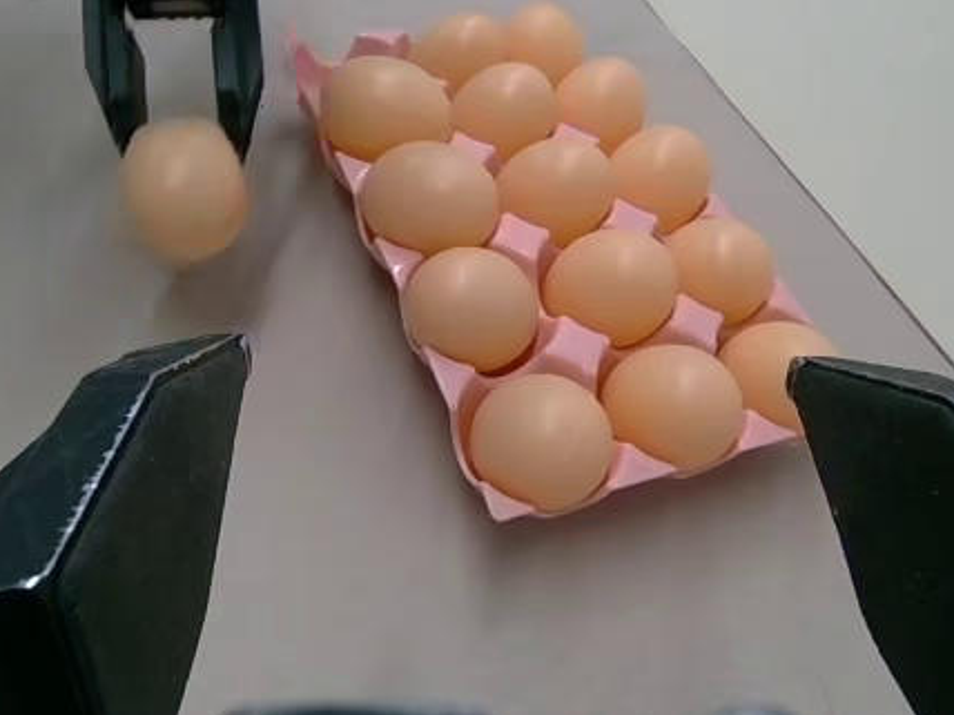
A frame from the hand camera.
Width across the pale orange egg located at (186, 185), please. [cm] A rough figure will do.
Around 4 cm.
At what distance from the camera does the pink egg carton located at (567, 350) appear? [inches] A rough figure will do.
Around 11 in.
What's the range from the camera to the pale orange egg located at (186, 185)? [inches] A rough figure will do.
Around 10 in.
